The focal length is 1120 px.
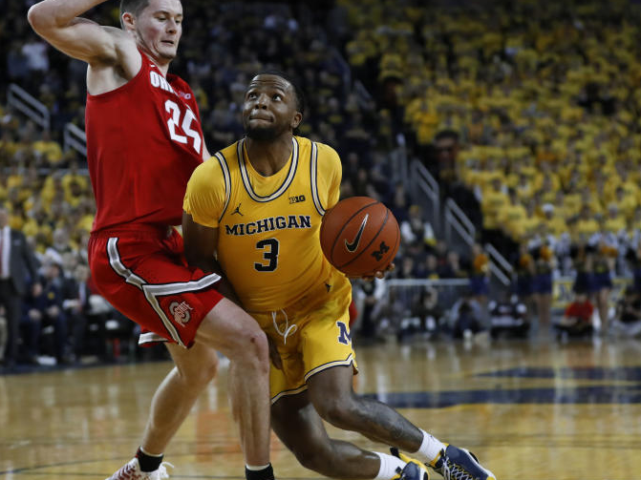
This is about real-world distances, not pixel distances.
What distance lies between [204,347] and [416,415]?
3.37 m

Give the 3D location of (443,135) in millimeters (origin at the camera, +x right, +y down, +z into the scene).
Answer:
(2303, -1967, 21145)

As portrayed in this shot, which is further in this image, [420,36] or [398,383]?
[420,36]

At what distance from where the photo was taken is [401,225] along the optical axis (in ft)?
61.7

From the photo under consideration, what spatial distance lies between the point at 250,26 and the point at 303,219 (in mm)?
19293

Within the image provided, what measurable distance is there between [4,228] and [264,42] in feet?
34.7

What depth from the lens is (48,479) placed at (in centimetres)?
551

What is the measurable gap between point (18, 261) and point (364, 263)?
32.0 feet

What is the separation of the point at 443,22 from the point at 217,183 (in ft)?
72.0

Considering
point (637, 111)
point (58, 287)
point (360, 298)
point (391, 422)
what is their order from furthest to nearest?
point (637, 111), point (360, 298), point (58, 287), point (391, 422)

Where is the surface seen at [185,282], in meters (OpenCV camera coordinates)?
(-0.52, 0.17, 4.34)

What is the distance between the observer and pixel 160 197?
4.63 m

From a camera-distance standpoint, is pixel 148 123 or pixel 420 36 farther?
pixel 420 36

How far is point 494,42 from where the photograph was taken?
25.1m

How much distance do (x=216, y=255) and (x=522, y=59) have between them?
68.7 feet

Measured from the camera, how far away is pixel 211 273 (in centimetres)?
441

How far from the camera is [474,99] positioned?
23.1 meters

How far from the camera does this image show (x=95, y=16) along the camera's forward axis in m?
21.4

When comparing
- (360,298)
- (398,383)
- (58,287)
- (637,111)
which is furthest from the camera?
(637,111)

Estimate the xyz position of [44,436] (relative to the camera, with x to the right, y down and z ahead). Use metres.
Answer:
(-1.78, 1.27, 7.20)

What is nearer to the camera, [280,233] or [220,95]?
[280,233]

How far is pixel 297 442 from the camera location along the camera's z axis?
4442mm

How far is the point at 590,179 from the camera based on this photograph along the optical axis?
21.7 m
